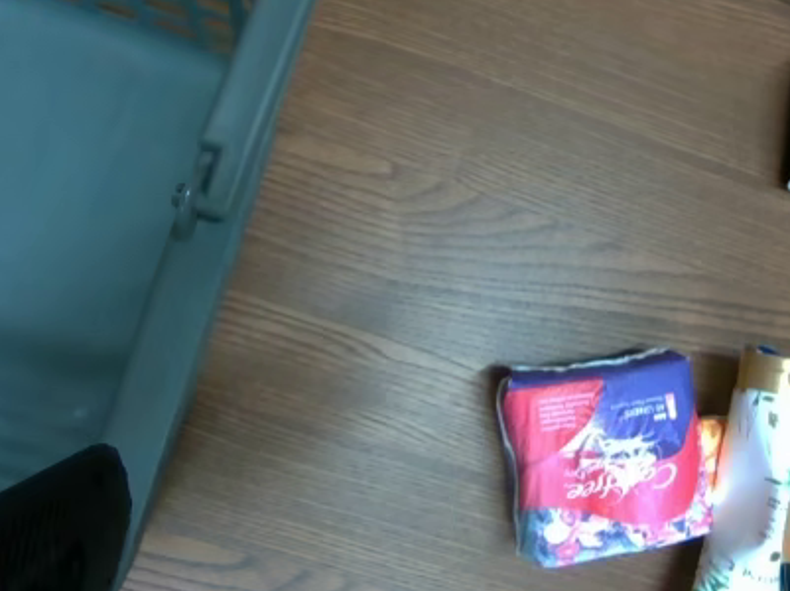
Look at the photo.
- How much distance separates the camera from the gold cap at <771, 373>, in cm?
- 43.3 centimeters.
- Left of the end effector or right of it, where's the gold cap at <771, 373>?
- Right.
